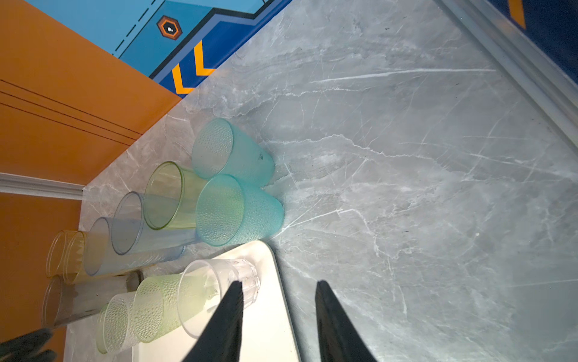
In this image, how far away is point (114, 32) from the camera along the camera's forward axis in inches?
16.25

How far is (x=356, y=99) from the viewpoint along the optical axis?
12.05 inches

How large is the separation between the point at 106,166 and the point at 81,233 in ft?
1.625

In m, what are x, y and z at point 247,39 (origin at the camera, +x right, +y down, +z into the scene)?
(-0.083, -0.303, 0.485)

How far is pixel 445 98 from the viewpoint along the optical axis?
248mm

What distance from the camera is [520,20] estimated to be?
0.856ft

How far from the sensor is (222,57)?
516 mm

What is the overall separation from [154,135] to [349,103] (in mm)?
547

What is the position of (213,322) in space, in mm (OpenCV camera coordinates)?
(-24, 47, 70)

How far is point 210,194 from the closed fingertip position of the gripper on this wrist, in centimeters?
18.2

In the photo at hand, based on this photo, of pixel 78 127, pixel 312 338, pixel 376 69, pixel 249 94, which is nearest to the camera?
pixel 312 338

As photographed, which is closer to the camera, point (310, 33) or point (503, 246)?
point (503, 246)

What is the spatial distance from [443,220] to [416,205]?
29mm

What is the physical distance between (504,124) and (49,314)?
0.713 metres

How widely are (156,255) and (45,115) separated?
497 millimetres

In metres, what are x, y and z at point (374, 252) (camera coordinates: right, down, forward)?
(0.114, 0.090, 0.251)

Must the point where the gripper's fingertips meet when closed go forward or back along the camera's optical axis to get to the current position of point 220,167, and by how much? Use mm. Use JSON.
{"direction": "forward", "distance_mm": 161}

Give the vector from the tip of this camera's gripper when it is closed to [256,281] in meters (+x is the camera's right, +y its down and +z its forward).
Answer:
(-0.039, 0.103, 0.218)

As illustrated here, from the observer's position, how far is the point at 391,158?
10.41 inches

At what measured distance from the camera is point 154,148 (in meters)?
0.572

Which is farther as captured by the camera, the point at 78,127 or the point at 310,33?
the point at 78,127

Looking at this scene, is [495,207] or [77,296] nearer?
[495,207]

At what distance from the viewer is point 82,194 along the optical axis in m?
0.764

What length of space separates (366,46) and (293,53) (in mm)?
133

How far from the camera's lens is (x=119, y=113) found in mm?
575

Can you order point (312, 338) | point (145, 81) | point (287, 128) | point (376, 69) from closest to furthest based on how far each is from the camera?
point (312, 338), point (376, 69), point (287, 128), point (145, 81)

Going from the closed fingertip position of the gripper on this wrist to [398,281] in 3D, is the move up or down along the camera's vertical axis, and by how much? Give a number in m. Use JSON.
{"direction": "down", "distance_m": 0.064}
